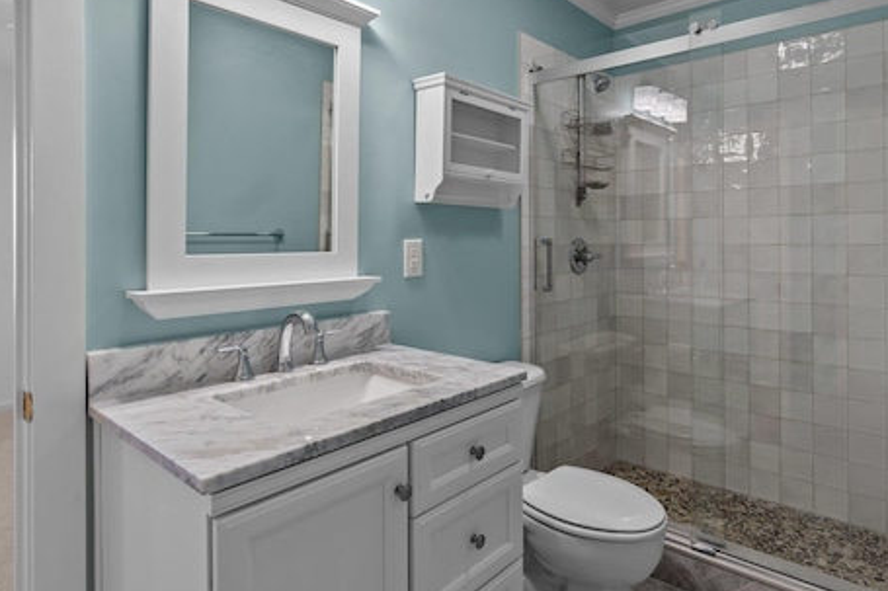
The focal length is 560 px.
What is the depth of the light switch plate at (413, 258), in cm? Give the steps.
Edges: (413, 238), (414, 278)
Actual size ≈ 14.0 cm
Size in pixels = sqrt((414 - 413)^2 + (278 - 238)^2) = 40 px
Distance from the camera = focal length * actual size / size in pixels = 560 * 14.0 / 40 = 196.0 cm
